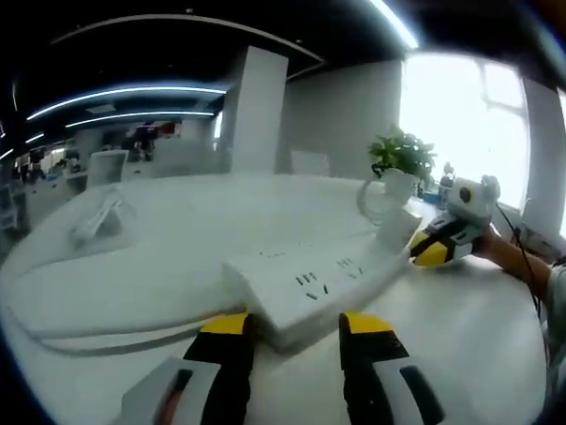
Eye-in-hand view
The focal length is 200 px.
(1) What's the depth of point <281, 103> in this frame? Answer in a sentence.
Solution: Point <281, 103> has a depth from the camera of 2.664 metres.
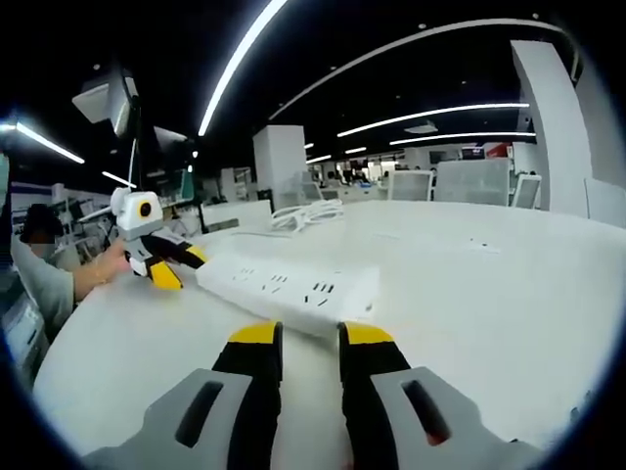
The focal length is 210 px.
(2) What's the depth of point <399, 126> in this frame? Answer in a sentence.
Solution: Point <399, 126> has a depth from the camera of 4.214 metres.
